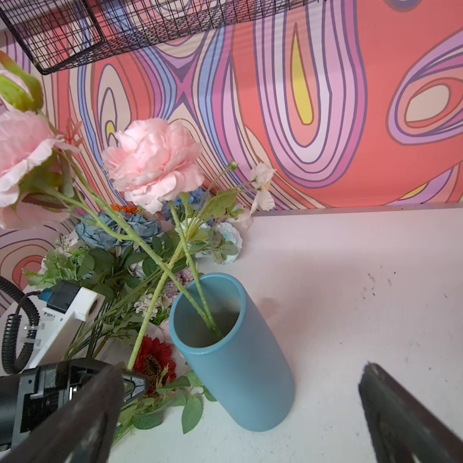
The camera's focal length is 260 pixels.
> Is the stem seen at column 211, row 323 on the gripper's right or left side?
Left
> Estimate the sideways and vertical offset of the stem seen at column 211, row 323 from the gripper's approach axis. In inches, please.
Left by 1.0 in, down by 3.8 in
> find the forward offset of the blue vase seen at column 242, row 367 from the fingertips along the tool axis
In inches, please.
3.5 in
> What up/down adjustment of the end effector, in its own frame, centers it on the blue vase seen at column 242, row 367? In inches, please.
Down by 4.4 in
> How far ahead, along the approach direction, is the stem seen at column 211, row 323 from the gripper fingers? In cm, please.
12.1 cm
